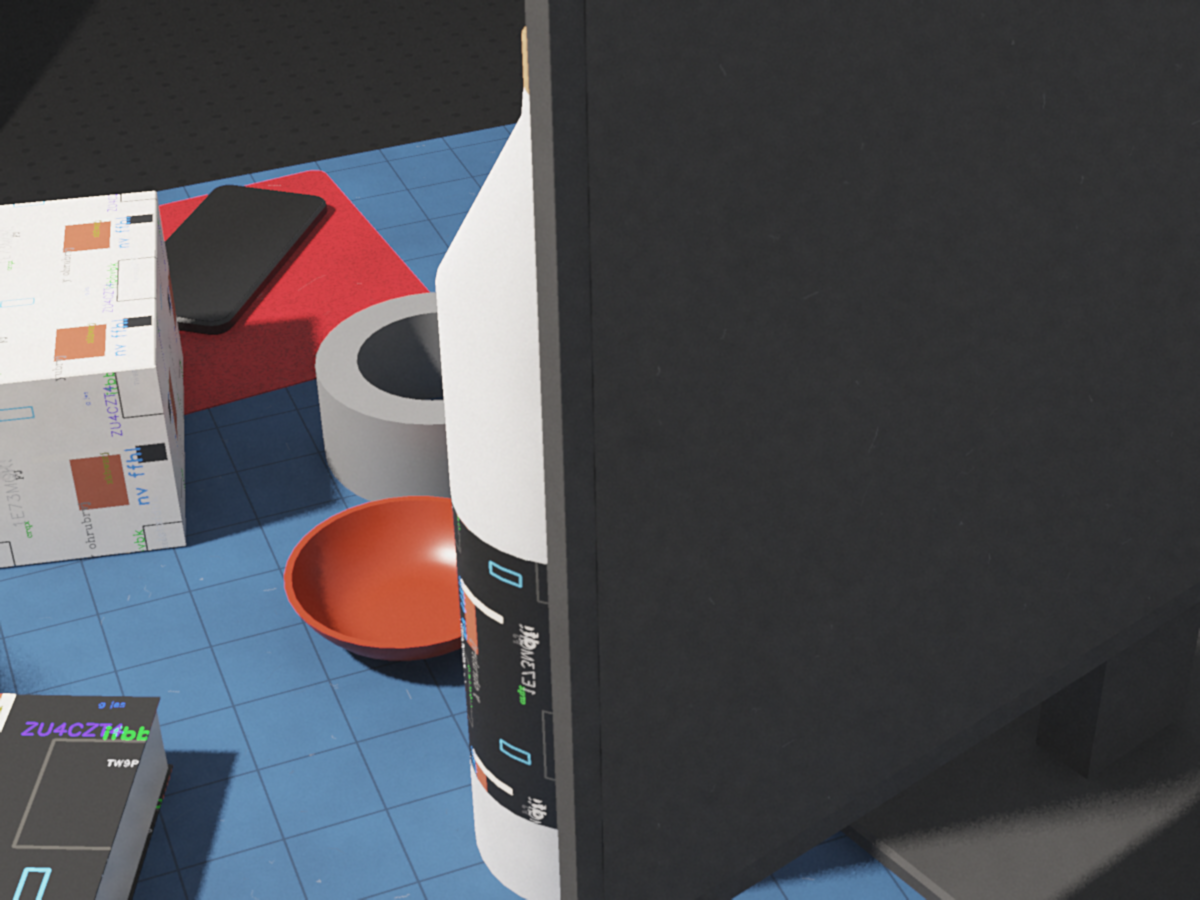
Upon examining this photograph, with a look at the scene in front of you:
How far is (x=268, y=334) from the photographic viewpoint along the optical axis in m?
1.030

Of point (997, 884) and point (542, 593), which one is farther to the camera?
point (997, 884)

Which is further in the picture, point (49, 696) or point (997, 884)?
point (49, 696)

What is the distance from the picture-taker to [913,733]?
0.629 metres

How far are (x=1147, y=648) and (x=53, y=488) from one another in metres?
0.451

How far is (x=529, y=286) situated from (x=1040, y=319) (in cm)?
14.5

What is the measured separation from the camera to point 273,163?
9.949 feet

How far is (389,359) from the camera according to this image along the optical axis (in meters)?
0.956

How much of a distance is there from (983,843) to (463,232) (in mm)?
297

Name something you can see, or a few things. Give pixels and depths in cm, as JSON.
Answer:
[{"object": "phone", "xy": [234, 251], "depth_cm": 108.5}]

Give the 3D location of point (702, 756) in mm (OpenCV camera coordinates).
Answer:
(28, 85, 560)

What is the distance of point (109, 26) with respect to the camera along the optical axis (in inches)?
136.46

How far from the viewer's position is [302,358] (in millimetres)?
1011

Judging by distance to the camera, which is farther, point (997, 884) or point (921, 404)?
point (997, 884)

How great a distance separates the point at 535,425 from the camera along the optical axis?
1.948 ft

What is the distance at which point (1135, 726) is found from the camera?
29.60 inches

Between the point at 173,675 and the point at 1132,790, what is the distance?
0.377 metres

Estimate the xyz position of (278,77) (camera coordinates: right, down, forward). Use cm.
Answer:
(-52.2, -60.5, 328.4)
